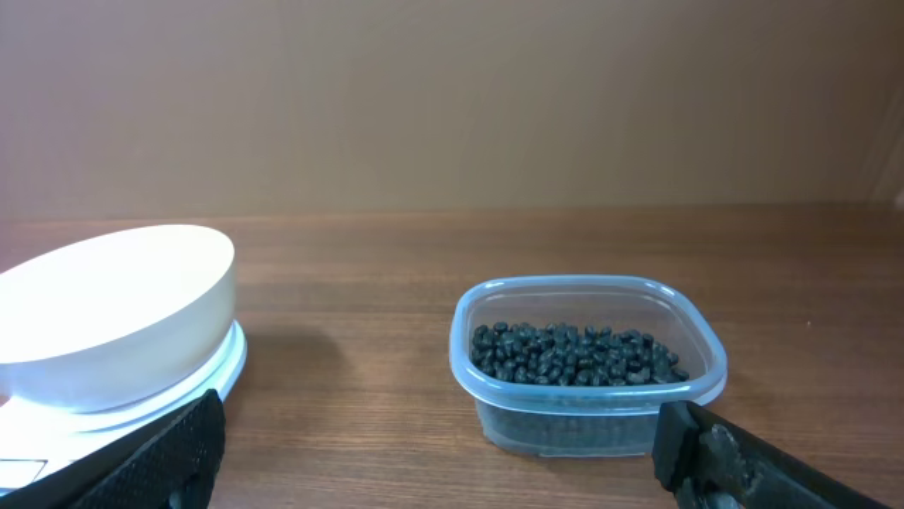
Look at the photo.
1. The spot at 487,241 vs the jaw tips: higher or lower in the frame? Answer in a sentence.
The spot at 487,241 is higher in the frame.
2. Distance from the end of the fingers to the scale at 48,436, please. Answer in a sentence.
The scale at 48,436 sits 13.3 inches from the gripper's fingertips.
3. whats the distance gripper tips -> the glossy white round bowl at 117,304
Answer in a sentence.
The glossy white round bowl at 117,304 lies roughly 15.3 inches from the fingertips.
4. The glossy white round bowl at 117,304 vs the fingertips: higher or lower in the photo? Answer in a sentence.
In the photo, the glossy white round bowl at 117,304 appears higher than the fingertips.
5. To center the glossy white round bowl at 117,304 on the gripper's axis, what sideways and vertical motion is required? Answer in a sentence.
To center the glossy white round bowl at 117,304 on the tool axis, the gripper moves 10.7 inches left and 4.8 inches down.
